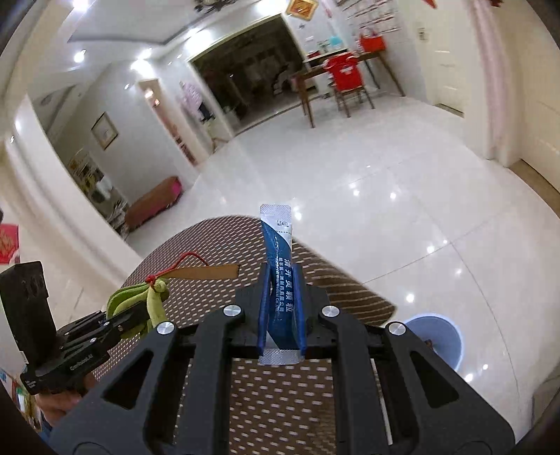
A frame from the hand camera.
> depth of the low reddish-brown bench near column 154, row 206
In m, please. Roughly is fine. Number only.
3.1
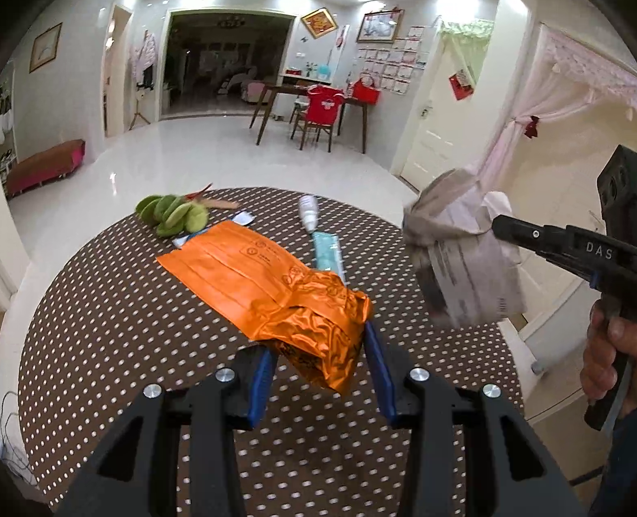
> depth of the small white bottle near column 309, row 209
In m, please. Roughly is fine. Number only.
0.3
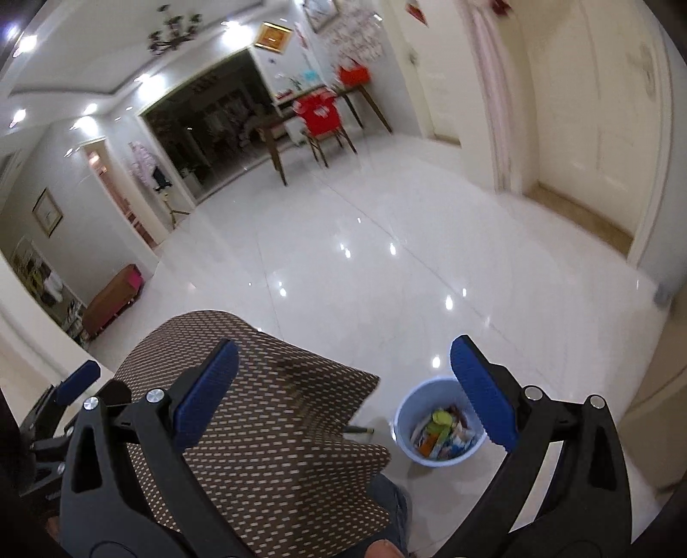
> depth of the spot at pixel column 313, row 95
In m, please. Roughly is fine. Number only.
2.3
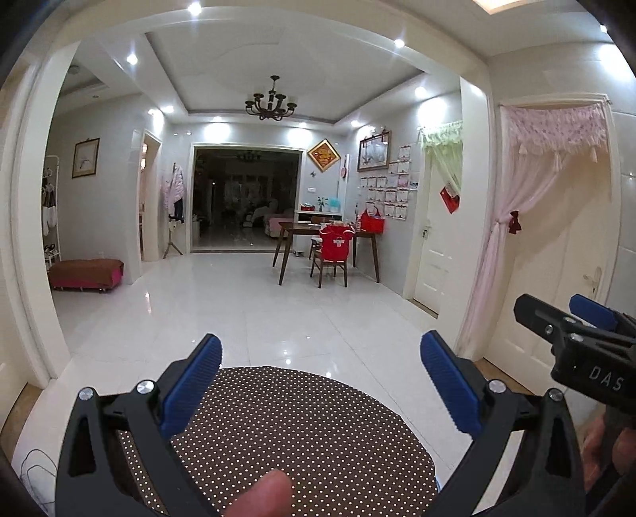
> depth of the glossy white tiled floor near column 278, row 310
In m, please. Roughly is fine. Number only.
2.5
